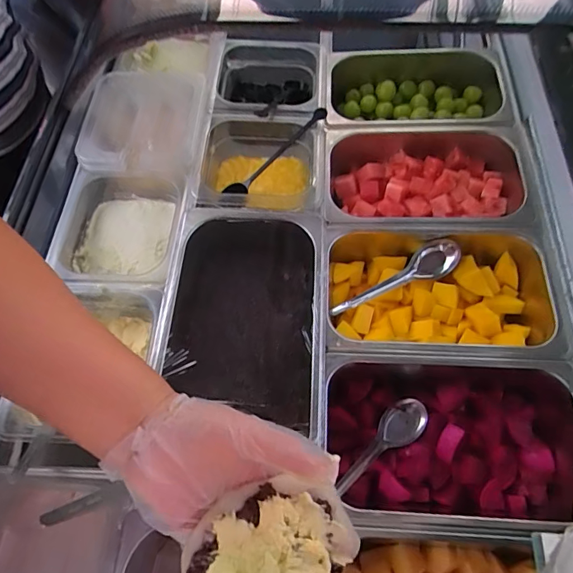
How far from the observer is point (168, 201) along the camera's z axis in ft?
1.984

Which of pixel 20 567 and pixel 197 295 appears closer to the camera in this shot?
pixel 20 567

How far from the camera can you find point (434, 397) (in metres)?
0.487

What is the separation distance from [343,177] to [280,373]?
0.988ft

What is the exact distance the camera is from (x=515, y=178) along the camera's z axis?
61.0 cm

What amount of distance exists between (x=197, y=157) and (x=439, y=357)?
39.5cm

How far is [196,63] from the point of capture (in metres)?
0.740

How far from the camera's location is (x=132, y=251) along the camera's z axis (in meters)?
0.580

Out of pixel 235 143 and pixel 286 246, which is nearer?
pixel 286 246

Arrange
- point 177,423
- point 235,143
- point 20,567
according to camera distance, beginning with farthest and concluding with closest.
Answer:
point 235,143, point 20,567, point 177,423

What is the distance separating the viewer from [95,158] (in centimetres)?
57.6

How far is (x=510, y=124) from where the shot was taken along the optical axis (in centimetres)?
60.8

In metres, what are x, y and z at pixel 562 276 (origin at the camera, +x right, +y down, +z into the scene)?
(0.320, -0.012, 0.505)

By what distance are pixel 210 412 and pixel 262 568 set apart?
10.9cm

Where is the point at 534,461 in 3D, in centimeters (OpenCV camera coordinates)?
(25.9, 18.3, 45.7)

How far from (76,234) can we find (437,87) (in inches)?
23.61

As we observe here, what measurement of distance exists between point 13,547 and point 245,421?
29.6 centimetres

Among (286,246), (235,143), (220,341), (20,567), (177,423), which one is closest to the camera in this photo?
(177,423)

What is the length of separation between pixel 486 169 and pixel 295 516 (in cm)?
53.8

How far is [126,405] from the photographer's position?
0.297 metres

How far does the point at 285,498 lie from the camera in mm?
314

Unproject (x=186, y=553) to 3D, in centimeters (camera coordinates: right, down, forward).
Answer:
(-6.8, 18.2, 29.7)

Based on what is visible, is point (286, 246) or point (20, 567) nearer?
point (20, 567)
